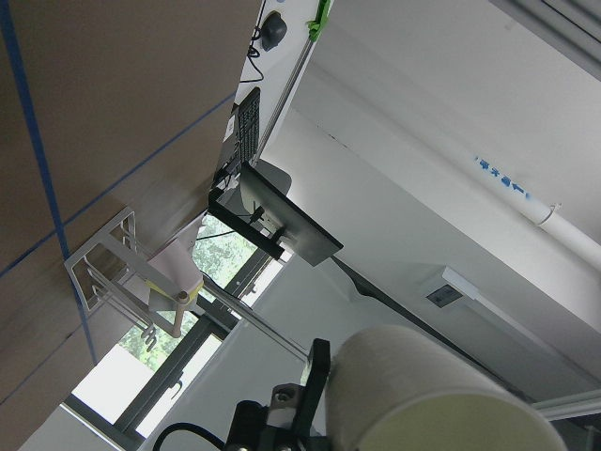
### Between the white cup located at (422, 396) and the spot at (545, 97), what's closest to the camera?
The white cup located at (422, 396)

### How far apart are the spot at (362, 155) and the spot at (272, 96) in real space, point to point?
Roughly 1.10 m

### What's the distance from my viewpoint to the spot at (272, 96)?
Roughly 1.40 m

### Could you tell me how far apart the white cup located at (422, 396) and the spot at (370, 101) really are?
Roughly 2.57 m

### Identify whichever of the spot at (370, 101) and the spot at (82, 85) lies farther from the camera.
The spot at (370, 101)

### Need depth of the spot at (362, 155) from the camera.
Roughly 2.42 m

